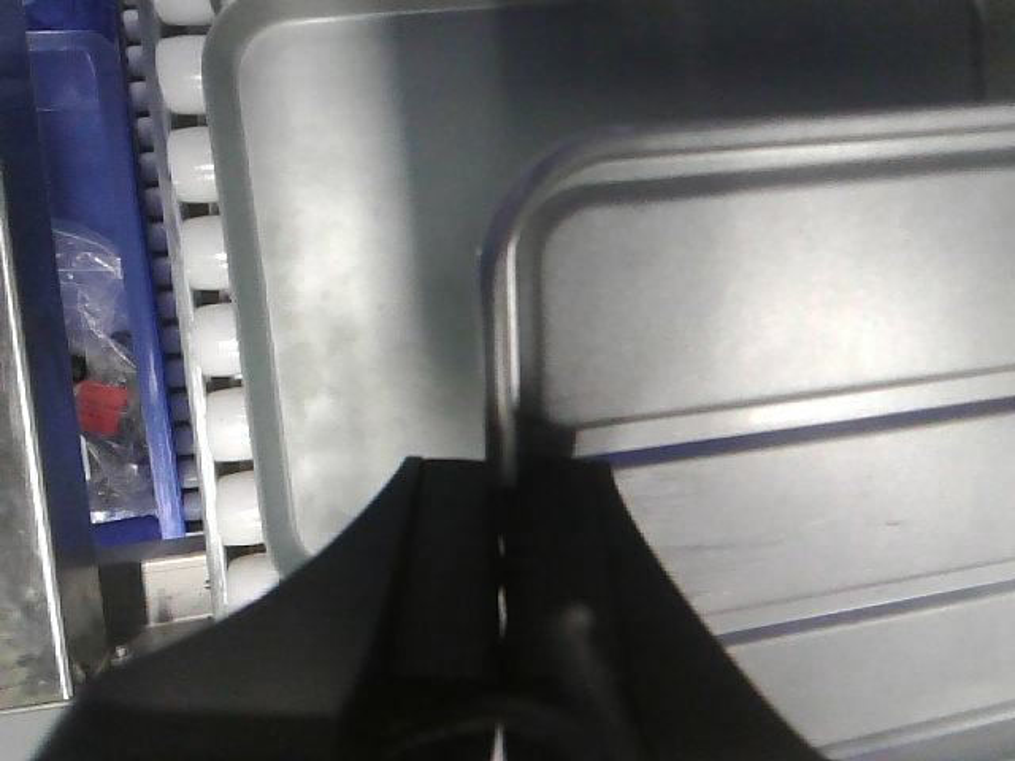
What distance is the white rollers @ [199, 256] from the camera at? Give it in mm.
~300 millimeters

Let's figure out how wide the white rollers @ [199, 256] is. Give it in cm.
~1.5 centimeters

